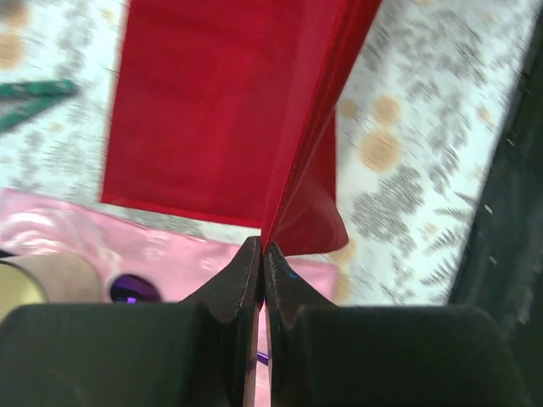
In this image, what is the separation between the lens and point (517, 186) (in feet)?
1.09

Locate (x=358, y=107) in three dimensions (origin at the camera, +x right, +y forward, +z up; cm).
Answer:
(9.5, 33.8, 10.1)

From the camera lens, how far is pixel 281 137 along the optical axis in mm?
338

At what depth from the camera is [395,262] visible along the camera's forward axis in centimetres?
33.4

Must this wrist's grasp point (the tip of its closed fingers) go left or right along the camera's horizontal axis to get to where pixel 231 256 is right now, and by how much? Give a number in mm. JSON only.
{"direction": "left", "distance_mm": 32}

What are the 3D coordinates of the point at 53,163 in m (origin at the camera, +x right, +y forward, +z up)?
(-0.225, 0.349, 0.046)

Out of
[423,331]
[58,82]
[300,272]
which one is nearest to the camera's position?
[423,331]

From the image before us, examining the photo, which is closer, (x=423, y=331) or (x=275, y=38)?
(x=423, y=331)

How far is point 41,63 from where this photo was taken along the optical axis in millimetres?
352

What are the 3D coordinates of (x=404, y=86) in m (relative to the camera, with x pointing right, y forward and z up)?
(0.142, 0.336, 0.123)

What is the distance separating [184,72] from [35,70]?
0.16m

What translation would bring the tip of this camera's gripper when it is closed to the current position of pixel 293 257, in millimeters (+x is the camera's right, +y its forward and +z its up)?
(30, 184, -33)

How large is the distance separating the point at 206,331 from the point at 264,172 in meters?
0.31

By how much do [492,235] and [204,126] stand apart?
311mm

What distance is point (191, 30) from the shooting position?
0.34m

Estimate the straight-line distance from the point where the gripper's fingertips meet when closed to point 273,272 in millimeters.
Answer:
49

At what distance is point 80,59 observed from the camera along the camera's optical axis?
0.35m

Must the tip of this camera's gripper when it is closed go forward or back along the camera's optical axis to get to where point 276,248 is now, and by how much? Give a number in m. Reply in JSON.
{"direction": "back", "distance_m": 0.022}

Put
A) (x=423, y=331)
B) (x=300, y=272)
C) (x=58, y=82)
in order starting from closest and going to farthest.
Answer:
1. (x=423, y=331)
2. (x=300, y=272)
3. (x=58, y=82)

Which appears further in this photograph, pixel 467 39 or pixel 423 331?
pixel 467 39

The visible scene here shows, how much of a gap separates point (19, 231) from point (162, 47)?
0.24 m

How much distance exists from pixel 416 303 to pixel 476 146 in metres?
0.17

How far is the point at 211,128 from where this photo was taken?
342 millimetres

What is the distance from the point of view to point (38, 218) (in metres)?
0.33

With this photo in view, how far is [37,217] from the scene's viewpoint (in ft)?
1.09

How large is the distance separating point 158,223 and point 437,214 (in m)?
0.28

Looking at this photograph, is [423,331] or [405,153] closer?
[423,331]
